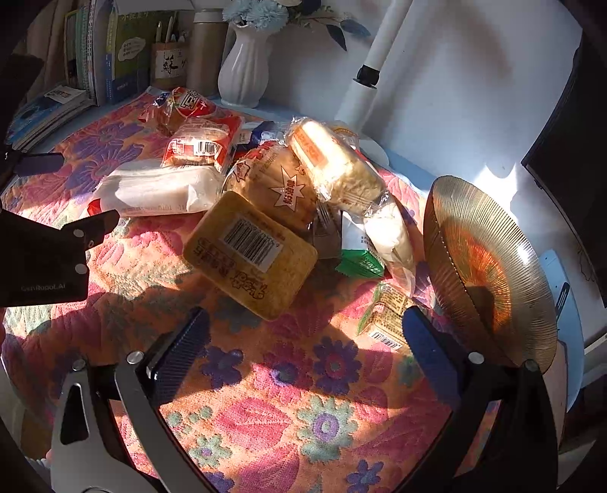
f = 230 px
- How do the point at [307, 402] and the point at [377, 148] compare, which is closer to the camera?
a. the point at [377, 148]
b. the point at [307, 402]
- b. the point at [307, 402]
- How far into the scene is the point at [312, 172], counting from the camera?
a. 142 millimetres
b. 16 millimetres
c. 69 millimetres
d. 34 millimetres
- a. 142 millimetres
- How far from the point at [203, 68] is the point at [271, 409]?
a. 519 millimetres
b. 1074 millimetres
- a. 519 millimetres
